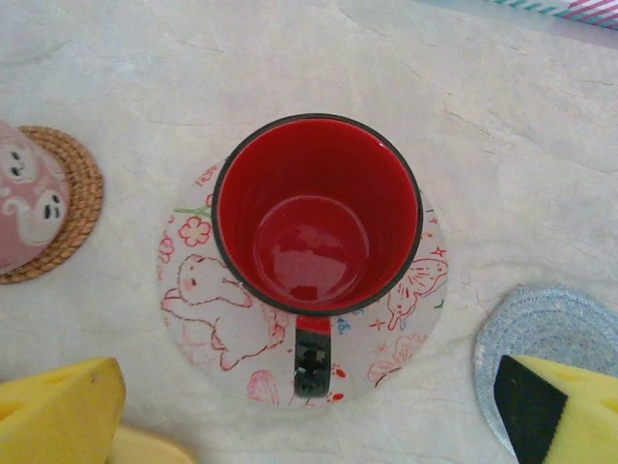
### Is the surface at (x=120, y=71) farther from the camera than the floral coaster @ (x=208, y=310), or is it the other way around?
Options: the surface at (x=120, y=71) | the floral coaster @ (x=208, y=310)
the surface at (x=120, y=71)

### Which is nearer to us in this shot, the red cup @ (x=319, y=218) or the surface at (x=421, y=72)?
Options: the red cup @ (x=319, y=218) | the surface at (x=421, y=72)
the red cup @ (x=319, y=218)

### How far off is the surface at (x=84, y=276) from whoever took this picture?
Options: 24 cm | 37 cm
24 cm

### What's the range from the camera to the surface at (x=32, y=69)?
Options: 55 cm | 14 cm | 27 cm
27 cm

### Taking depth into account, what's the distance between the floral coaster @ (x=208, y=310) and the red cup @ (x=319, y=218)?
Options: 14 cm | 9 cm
9 cm

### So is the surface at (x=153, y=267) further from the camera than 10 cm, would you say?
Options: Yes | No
Yes

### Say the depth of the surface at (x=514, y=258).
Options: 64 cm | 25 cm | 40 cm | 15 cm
25 cm

